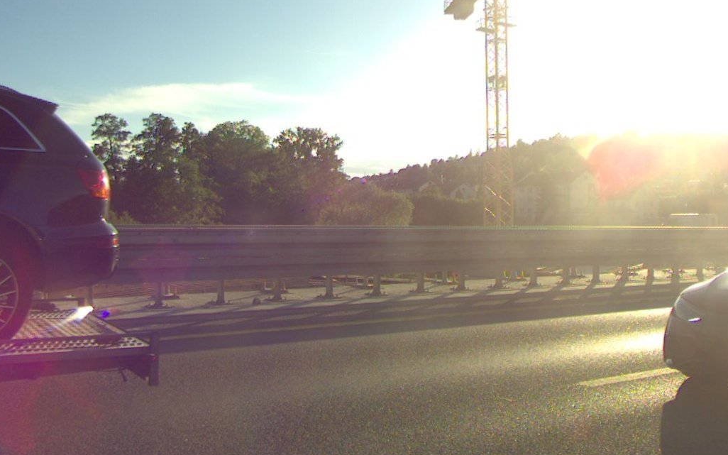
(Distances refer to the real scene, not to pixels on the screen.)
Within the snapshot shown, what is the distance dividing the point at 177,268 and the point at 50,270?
3.08 ft

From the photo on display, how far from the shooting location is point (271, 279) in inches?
439

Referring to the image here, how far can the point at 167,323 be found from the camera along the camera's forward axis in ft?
15.8

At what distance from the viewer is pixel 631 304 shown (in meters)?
11.8

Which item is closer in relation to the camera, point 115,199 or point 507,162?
point 115,199

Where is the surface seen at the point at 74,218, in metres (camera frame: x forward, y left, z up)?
(4.50, 1.94, 0.05)

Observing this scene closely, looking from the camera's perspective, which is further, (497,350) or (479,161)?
(479,161)

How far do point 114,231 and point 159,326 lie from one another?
0.73 metres

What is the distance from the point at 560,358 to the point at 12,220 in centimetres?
532

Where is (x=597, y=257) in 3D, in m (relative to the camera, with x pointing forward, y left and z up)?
(15.57, -4.91, -0.60)

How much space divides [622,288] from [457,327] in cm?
632

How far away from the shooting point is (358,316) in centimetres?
958

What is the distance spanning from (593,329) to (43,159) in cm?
712

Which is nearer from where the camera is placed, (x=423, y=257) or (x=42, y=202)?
(x=42, y=202)

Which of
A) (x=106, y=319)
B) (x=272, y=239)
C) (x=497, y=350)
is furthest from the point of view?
(x=272, y=239)

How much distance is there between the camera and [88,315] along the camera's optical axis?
541 cm

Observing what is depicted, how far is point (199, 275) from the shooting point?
5.26 m

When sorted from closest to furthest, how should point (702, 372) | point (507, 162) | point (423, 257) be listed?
point (702, 372), point (423, 257), point (507, 162)

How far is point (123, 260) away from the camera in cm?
473

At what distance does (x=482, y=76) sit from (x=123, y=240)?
226ft

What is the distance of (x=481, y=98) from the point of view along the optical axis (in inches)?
2794

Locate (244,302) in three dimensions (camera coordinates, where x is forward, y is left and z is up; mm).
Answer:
(9914, 1717, -1035)

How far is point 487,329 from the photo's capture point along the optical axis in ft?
29.4
